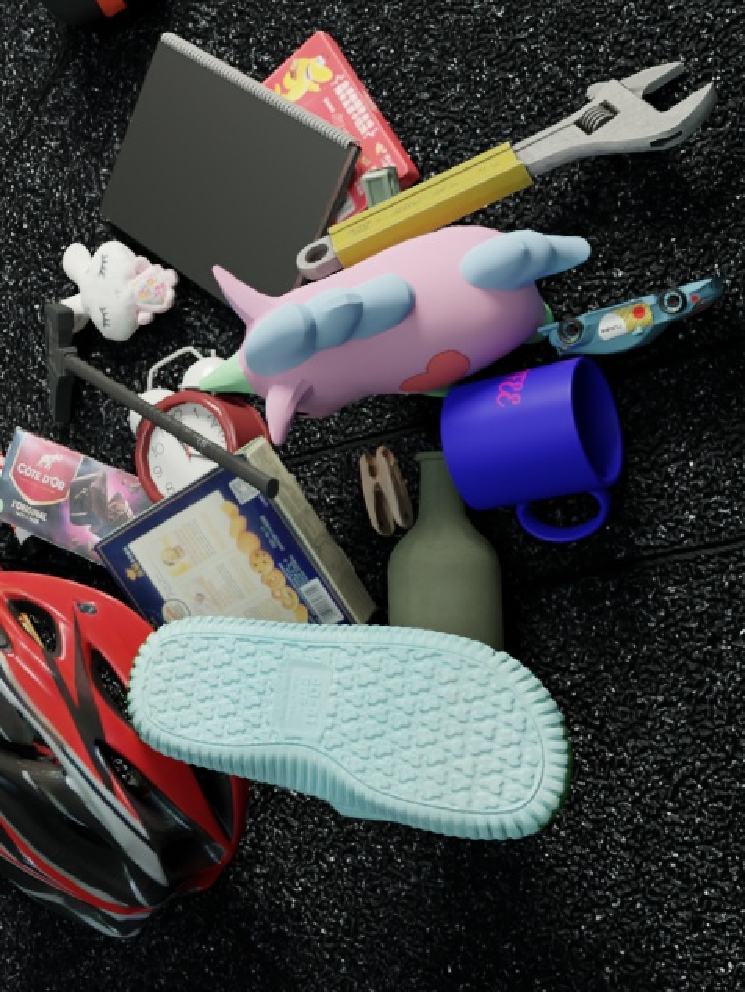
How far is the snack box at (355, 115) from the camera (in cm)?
101.2
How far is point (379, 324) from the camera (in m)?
0.823
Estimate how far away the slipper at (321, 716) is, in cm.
86.3
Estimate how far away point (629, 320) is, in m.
0.840
